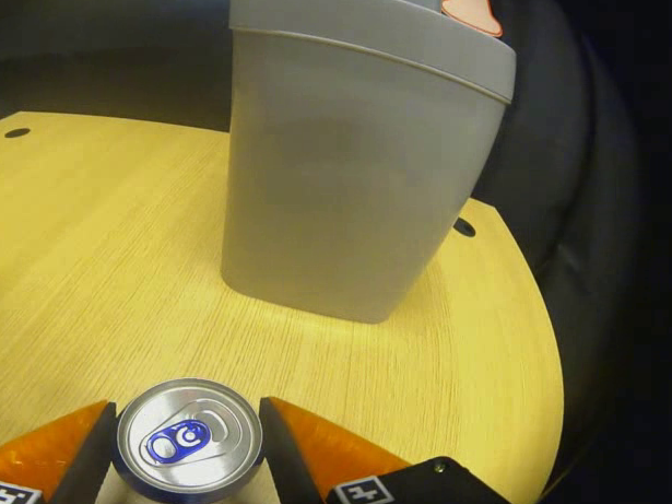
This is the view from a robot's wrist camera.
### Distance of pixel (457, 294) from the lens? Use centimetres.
Around 44 centimetres.

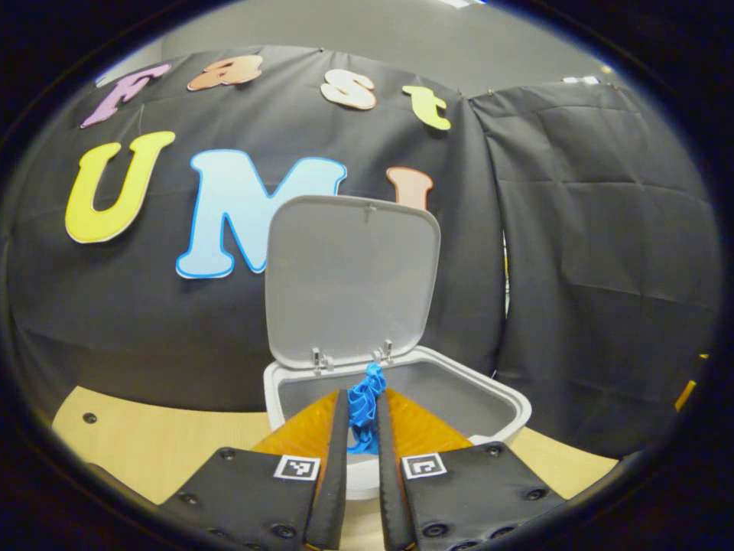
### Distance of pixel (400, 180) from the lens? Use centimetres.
Around 74 centimetres.

